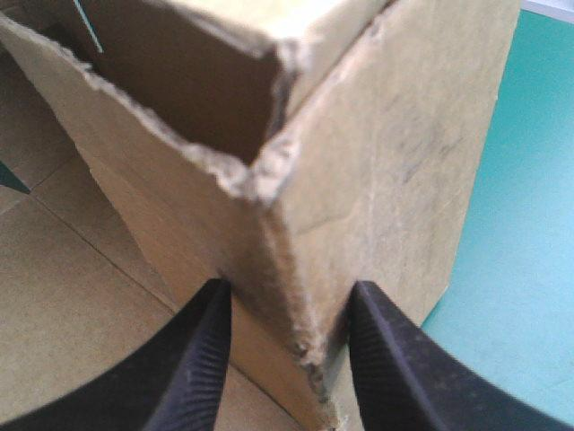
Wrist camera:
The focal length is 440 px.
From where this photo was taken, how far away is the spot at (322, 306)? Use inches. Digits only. 4.0
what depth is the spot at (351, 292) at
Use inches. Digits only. 4.5
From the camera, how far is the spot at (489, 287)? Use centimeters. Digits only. 24.4
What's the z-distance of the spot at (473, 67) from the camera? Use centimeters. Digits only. 12.0
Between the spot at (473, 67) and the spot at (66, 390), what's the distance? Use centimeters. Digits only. 23.8
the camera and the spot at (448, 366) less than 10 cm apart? yes
